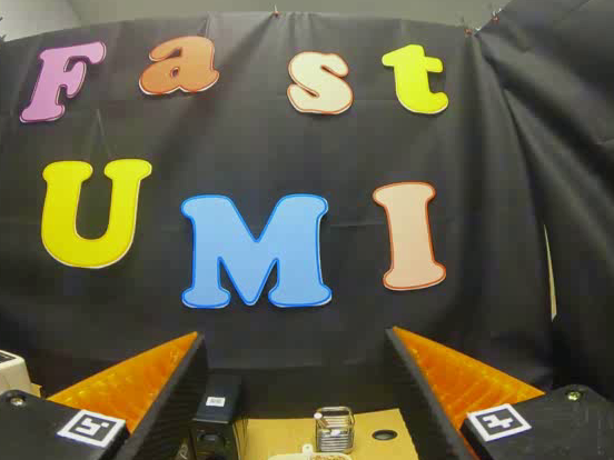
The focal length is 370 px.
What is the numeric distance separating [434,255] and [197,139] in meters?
0.662

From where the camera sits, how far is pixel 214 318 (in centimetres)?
75.4

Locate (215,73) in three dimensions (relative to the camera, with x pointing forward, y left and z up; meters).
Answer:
(0.851, 0.248, 0.474)

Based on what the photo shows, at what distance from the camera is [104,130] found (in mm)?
792

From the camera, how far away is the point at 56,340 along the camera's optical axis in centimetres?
70.3

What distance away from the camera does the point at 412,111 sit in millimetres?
890

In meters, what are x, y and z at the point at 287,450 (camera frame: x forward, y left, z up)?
(0.599, 0.032, -0.520)

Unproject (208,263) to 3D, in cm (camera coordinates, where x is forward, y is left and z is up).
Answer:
(76.8, 21.7, -8.9)

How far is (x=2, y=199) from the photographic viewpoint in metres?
0.728

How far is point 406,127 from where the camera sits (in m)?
0.879

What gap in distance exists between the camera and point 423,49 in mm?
945

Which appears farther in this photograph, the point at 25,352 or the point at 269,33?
the point at 269,33

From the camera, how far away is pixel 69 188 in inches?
29.94

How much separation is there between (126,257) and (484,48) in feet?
4.241

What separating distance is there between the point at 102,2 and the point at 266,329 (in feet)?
9.581

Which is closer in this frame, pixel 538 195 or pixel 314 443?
pixel 314 443

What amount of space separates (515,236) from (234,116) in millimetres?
817

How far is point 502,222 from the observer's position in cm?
83.9

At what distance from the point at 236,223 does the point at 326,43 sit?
25.82 inches

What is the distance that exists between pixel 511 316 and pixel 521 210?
0.320 meters

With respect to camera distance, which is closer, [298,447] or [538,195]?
[298,447]
